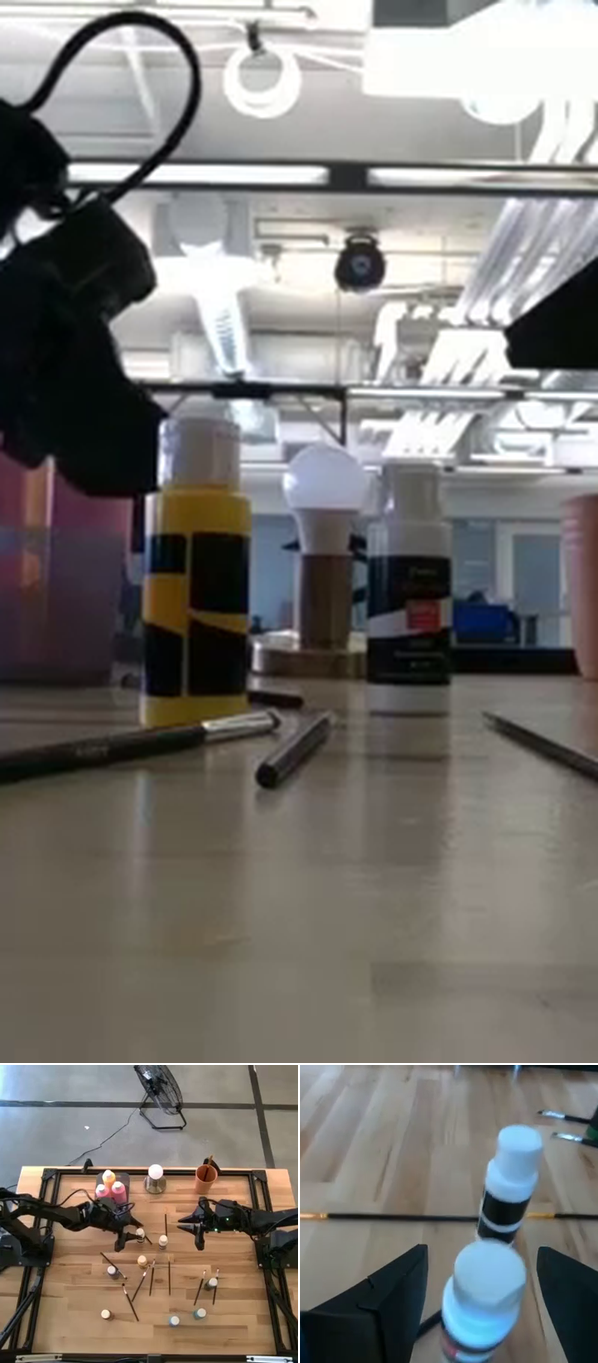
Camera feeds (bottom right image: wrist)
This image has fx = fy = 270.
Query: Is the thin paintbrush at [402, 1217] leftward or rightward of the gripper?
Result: left
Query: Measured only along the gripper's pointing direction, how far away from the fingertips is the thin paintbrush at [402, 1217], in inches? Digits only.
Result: 4.9
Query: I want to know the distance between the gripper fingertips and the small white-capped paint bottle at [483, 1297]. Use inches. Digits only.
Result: 0.8
